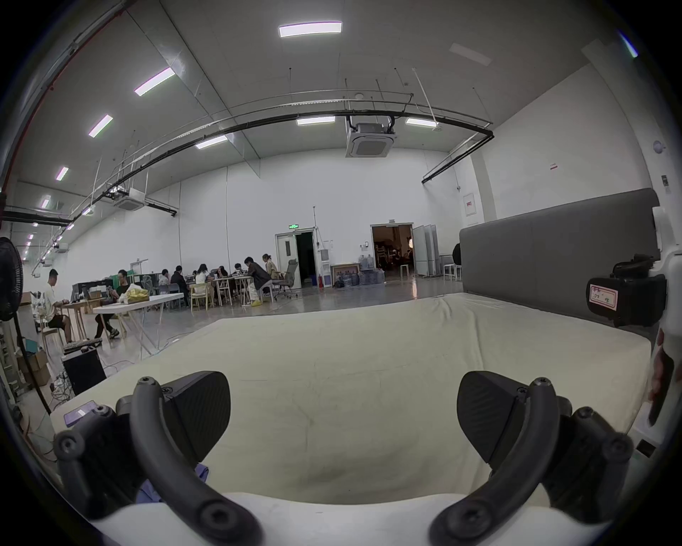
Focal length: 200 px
Is point (371, 240) farther from the camera than point (411, 402), or is it the other way around?
point (371, 240)
Is point (499, 202) farther from the camera than point (383, 300), or is it the other way around?
point (499, 202)
Is point (366, 207) farther from the camera than point (475, 130), or is it the other way around?
point (366, 207)
In this picture, how far from the camera is point (440, 277)? Measure in m. Digits only.
6.23
How far are point (383, 300) and point (366, 207) from each other? Measure in m. Digits only.
4.24
